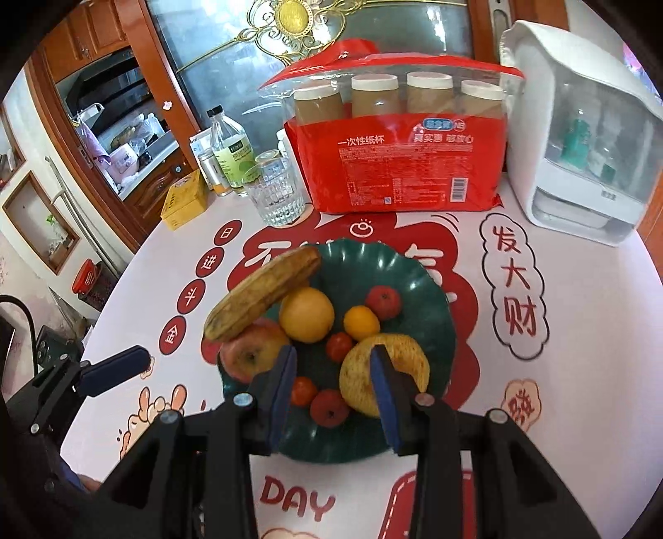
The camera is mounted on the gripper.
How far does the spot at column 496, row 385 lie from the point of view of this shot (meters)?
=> 0.192 meters
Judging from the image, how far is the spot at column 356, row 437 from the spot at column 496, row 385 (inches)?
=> 5.5 inches
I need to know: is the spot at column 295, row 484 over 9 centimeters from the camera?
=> yes
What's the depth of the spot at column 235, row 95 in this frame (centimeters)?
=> 40.3 centimeters
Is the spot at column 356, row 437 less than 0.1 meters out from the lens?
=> no
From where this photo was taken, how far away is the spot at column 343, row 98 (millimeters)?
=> 235 millimeters
